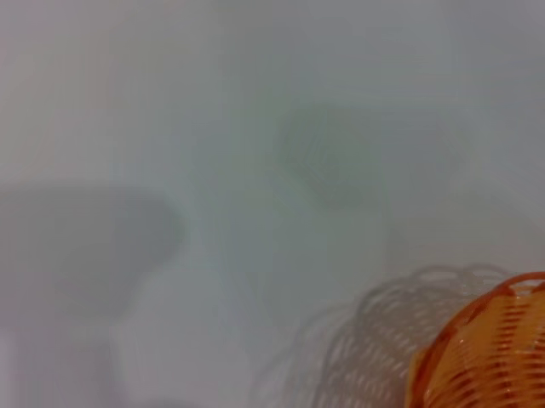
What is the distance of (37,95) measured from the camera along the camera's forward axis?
0.695 ft

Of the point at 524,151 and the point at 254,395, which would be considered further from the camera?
the point at 524,151

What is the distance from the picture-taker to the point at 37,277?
0.629ft

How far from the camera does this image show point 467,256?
25.9 centimetres

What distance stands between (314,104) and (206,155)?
0.205ft

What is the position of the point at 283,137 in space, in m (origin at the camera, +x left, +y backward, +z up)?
(-0.008, -0.242, 0.032)

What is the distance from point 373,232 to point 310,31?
10.7 cm

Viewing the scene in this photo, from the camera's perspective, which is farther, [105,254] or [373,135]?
[373,135]

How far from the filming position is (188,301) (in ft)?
0.674

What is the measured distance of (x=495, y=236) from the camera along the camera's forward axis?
0.269 meters

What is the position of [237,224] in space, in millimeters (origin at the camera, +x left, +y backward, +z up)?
(13, -221, -8)

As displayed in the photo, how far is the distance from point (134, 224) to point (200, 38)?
0.095 meters

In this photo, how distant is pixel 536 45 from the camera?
327 mm

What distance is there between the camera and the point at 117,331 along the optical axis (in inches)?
7.63

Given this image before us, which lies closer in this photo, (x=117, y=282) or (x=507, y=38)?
(x=117, y=282)

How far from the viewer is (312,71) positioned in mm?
257

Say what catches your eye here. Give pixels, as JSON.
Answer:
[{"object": "basket", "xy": [485, 356]}]

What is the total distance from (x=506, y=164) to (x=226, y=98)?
161 mm
